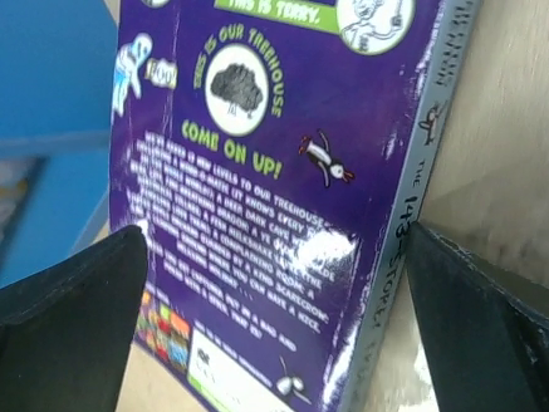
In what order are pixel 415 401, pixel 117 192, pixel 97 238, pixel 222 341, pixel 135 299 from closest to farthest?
pixel 135 299 → pixel 415 401 → pixel 222 341 → pixel 117 192 → pixel 97 238

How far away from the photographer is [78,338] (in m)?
0.101

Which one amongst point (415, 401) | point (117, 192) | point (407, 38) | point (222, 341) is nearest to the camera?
point (407, 38)

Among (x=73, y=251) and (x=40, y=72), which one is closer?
(x=40, y=72)

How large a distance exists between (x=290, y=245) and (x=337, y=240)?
0.71 inches

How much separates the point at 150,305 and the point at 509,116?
0.526 feet

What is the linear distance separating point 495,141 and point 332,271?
2.29 inches

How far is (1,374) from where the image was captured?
7.4cm

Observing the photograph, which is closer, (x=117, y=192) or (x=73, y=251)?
(x=117, y=192)

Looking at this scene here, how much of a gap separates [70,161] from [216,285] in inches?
5.78

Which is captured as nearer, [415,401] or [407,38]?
[407,38]

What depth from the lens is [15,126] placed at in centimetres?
18.5

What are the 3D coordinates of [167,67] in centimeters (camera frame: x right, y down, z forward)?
(-3.9, -5.0, 17.6)

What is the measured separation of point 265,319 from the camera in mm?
170

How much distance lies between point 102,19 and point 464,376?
0.741ft

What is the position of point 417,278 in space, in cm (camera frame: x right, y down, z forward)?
(3.9, 1.9, 13.5)

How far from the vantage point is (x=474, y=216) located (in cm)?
13.5

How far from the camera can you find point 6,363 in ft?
0.246

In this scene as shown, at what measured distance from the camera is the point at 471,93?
12.9 cm

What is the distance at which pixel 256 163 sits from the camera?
0.517 feet

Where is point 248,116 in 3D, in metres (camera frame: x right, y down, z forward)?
(-0.008, -0.029, 0.156)

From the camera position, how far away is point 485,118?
0.128 meters

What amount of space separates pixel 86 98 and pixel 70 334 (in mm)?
141
